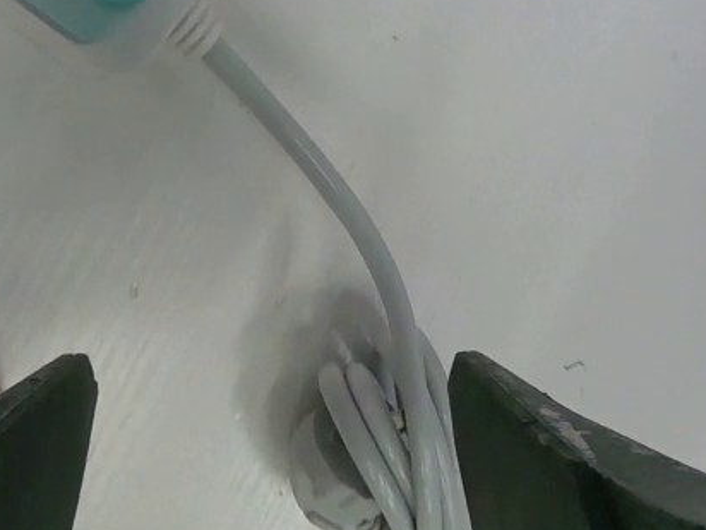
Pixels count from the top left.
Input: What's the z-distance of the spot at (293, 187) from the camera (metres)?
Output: 0.209
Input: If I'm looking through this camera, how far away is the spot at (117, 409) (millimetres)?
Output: 199
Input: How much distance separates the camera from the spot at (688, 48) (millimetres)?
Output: 270
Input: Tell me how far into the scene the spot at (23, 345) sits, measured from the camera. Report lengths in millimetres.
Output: 182
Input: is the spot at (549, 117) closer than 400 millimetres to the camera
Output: yes
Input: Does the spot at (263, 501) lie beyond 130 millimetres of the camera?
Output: yes
